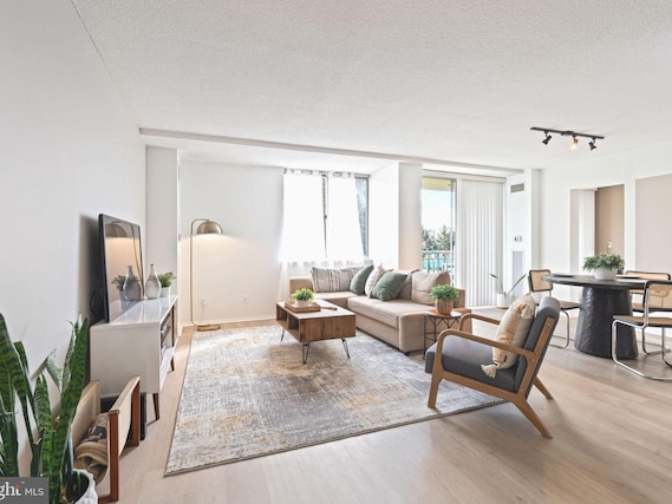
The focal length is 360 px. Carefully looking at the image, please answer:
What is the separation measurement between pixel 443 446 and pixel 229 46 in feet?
9.34

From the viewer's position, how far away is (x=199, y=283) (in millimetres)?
5476

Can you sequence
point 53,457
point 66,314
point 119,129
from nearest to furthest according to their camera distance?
point 53,457 → point 66,314 → point 119,129

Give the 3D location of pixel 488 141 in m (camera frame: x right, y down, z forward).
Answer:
(1.96, -1.43, 4.56)

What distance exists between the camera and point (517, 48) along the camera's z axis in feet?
7.74

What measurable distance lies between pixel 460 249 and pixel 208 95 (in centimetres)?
512

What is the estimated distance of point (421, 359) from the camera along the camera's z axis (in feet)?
12.0

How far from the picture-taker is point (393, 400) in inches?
105

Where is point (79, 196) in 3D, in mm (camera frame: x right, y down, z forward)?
(-1502, -326, 2144)

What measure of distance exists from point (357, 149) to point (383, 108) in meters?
1.60

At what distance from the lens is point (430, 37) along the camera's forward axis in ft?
7.36

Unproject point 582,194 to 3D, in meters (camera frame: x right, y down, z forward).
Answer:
(4.24, -0.99, 6.05)

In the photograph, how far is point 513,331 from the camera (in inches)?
90.0

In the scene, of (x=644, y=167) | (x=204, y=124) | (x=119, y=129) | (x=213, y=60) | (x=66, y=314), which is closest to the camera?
(x=66, y=314)

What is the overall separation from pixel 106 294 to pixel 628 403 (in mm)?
3752

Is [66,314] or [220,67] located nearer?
[66,314]

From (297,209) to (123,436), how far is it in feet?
14.4

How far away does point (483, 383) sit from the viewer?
7.66ft

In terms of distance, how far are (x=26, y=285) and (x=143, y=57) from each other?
1.82 m

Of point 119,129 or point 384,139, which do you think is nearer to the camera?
point 119,129

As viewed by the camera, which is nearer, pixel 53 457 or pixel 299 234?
pixel 53 457

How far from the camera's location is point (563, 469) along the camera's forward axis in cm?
186

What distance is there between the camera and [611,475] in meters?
1.80
